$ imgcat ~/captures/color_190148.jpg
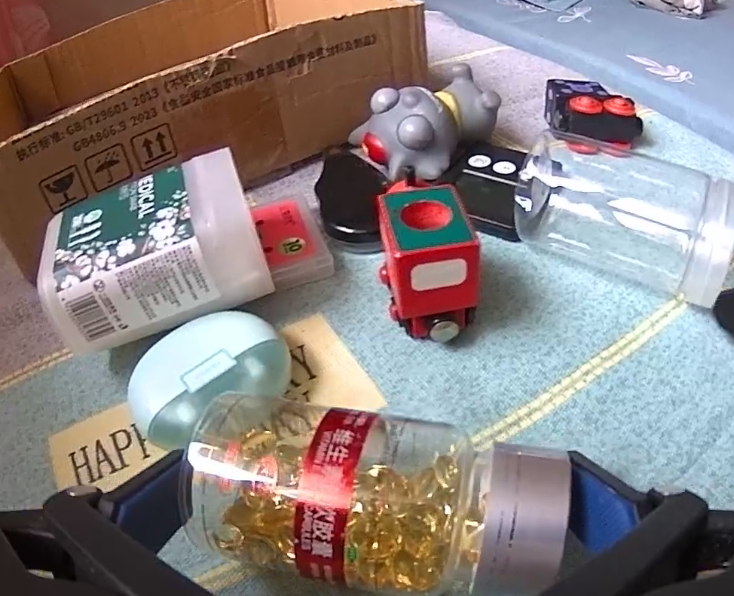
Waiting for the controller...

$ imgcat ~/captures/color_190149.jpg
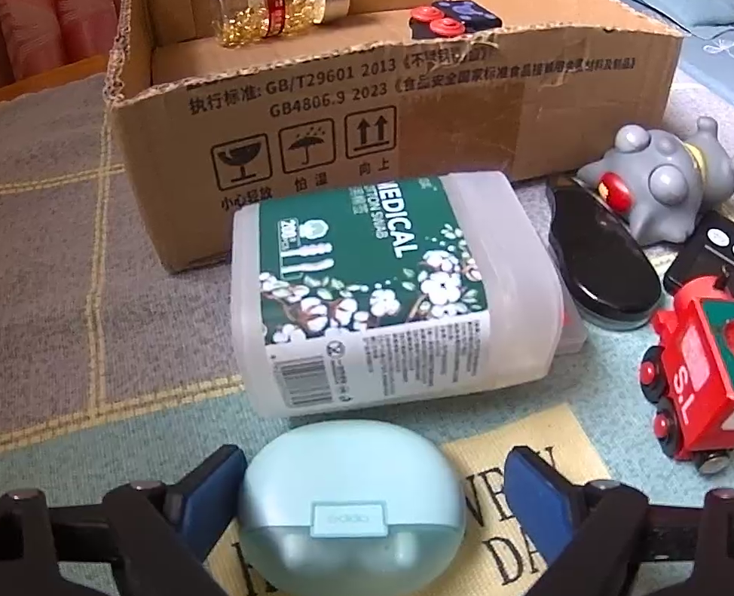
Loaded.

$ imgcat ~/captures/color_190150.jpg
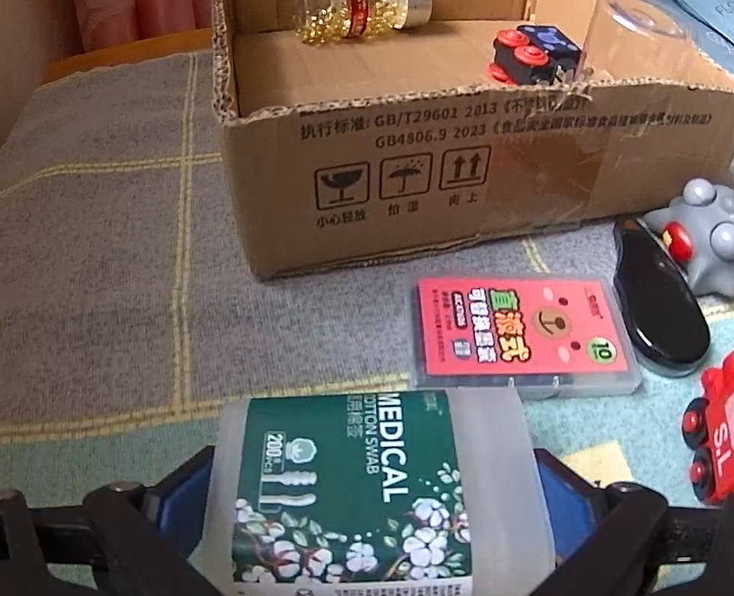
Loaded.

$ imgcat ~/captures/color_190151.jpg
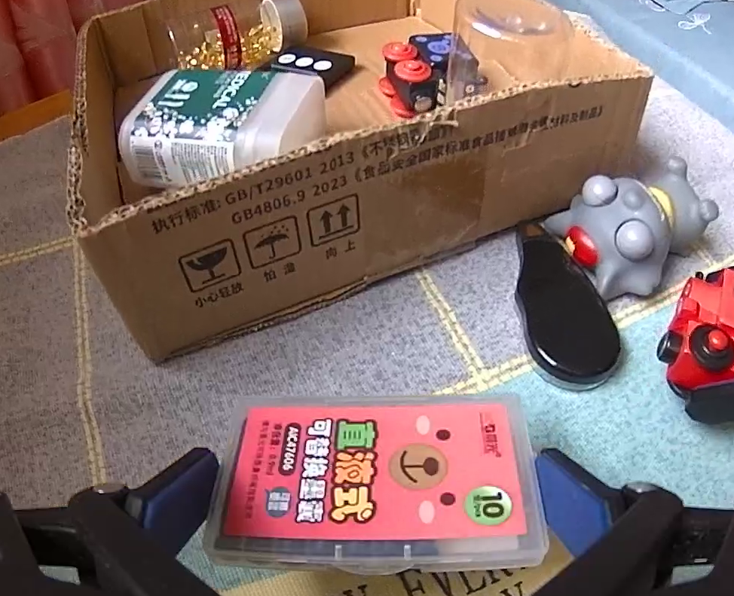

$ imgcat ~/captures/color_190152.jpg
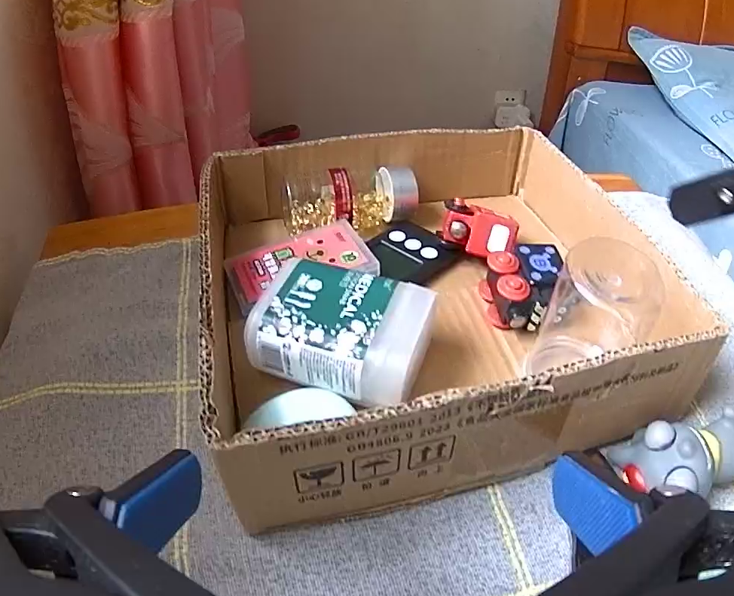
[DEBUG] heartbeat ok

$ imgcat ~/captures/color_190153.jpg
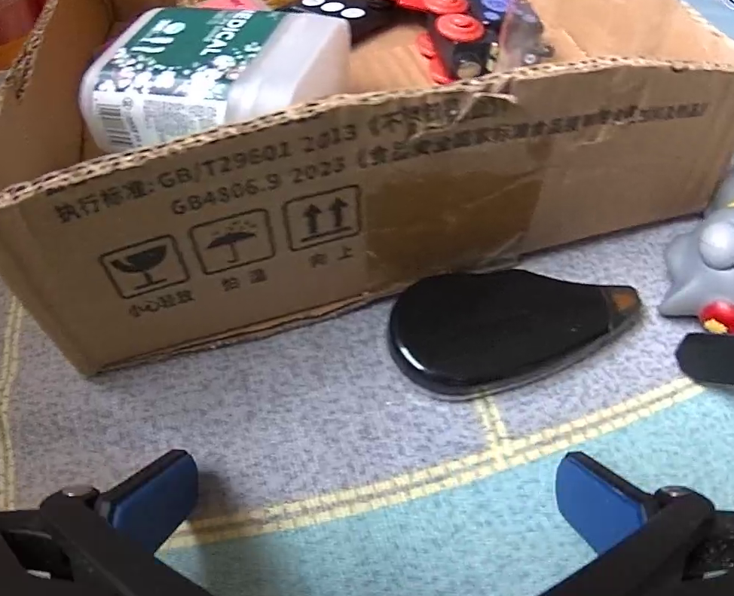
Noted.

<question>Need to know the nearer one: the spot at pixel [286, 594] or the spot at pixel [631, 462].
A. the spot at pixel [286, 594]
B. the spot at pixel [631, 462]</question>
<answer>A. the spot at pixel [286, 594]</answer>
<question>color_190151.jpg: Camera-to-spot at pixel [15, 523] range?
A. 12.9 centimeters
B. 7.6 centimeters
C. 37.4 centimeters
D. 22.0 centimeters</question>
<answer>B. 7.6 centimeters</answer>
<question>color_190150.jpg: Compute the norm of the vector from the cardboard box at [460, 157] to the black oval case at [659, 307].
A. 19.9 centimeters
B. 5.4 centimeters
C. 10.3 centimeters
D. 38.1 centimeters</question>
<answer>C. 10.3 centimeters</answer>
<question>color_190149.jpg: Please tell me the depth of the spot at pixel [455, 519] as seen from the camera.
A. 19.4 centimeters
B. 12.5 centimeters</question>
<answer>B. 12.5 centimeters</answer>
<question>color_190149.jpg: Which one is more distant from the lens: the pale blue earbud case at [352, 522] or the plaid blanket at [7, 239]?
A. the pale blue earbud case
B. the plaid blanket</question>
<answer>B. the plaid blanket</answer>
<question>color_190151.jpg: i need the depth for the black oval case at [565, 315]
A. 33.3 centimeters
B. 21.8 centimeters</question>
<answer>B. 21.8 centimeters</answer>
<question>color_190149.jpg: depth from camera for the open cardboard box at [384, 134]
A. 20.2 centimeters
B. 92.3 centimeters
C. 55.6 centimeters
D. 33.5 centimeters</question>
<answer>A. 20.2 centimeters</answer>
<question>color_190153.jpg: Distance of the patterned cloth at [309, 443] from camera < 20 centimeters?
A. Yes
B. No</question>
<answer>A. Yes</answer>
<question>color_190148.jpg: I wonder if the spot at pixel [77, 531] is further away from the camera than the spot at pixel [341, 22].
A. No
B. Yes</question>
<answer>A. No</answer>
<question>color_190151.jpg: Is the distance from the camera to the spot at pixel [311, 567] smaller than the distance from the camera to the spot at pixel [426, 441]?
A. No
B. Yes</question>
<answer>B. Yes</answer>
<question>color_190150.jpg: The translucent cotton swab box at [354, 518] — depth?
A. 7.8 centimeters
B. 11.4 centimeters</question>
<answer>B. 11.4 centimeters</answer>
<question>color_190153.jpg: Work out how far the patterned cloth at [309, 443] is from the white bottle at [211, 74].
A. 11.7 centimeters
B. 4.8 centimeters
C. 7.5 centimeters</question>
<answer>A. 11.7 centimeters</answer>
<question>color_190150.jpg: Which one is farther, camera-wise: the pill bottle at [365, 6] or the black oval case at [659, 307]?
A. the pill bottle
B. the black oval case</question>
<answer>A. the pill bottle</answer>
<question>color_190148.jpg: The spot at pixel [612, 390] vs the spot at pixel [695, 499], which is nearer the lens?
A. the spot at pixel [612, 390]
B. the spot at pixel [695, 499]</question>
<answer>B. the spot at pixel [695, 499]</answer>
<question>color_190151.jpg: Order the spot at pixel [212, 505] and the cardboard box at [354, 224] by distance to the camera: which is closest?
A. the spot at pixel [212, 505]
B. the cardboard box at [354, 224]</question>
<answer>A. the spot at pixel [212, 505]</answer>
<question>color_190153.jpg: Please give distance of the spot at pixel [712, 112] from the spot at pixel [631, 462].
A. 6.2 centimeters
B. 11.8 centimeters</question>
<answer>B. 11.8 centimeters</answer>
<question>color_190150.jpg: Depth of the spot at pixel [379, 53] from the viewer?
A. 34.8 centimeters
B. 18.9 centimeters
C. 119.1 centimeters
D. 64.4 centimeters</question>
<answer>A. 34.8 centimeters</answer>
